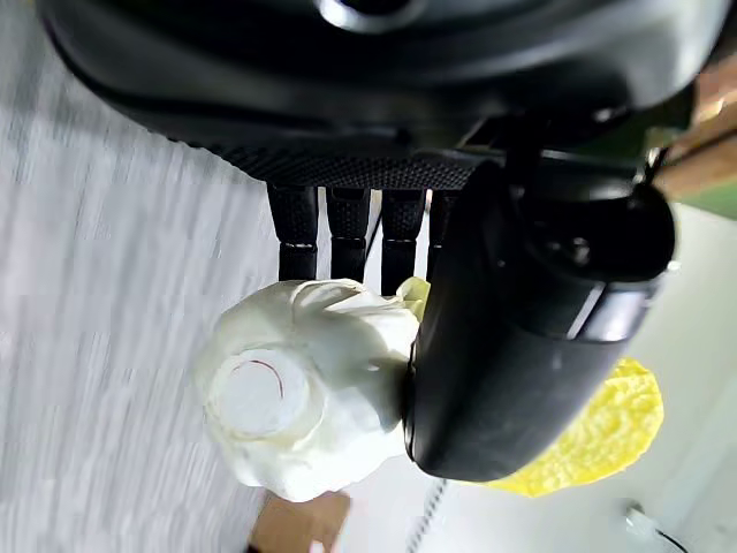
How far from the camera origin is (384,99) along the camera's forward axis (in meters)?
0.05

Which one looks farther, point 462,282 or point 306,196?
point 306,196

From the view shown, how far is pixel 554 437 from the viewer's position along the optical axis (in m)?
0.07

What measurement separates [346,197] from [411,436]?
0.09 meters

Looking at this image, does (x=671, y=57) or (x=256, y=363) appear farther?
(x=256, y=363)

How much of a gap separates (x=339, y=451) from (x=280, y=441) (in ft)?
0.05

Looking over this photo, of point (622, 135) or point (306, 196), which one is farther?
point (306, 196)

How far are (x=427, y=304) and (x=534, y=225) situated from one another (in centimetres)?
2.6

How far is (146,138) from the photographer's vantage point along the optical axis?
813mm

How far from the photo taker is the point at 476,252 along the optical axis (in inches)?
1.96

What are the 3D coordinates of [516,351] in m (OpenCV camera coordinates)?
(0.019, 0.009, 0.051)

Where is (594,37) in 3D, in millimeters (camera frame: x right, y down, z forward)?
(26, -31, 43)

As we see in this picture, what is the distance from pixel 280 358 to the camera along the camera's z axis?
0.266 ft

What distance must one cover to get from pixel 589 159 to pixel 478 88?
1.9cm

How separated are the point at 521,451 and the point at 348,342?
43 mm

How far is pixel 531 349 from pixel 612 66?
0.04 m

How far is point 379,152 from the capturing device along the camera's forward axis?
0.06 metres

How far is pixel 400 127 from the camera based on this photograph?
55 mm

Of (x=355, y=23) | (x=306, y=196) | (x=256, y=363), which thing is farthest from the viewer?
(x=306, y=196)

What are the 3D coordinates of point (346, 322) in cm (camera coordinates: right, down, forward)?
(-1.0, 0.8, 8.7)

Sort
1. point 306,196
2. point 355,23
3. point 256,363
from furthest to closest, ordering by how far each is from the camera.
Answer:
point 306,196
point 256,363
point 355,23

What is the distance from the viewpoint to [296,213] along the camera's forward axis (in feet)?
0.45

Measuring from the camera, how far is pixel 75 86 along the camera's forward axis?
0.65 m
